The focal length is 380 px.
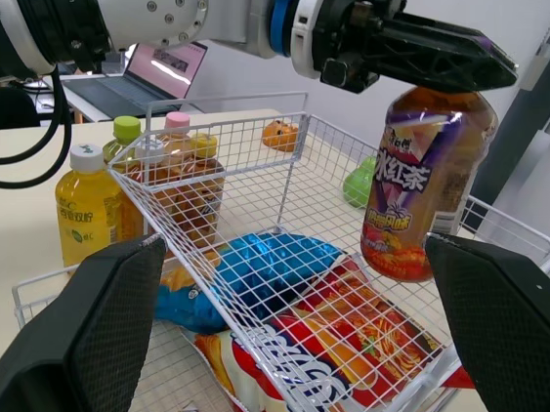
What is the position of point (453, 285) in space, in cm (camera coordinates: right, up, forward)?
(4.2, -1.9, 9.1)

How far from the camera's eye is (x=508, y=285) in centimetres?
7.1

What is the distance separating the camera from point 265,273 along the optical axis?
0.354 metres

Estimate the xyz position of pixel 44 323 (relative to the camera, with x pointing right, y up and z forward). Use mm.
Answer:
(-37, -19, 60)

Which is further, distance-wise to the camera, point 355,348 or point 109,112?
point 109,112

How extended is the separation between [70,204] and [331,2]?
285mm

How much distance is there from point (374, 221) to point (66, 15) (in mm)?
212

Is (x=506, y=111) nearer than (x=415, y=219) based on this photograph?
No

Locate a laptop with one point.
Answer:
[149,71]

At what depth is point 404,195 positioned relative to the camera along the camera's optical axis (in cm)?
21.4

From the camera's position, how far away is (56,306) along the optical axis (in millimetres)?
63

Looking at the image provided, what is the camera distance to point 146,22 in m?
0.224

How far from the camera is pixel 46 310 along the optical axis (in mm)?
62

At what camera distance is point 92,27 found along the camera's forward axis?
0.218 meters

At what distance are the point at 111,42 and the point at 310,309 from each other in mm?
267

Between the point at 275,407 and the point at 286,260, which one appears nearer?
the point at 275,407

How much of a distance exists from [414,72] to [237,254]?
21.0 cm

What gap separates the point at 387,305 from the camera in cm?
34.3
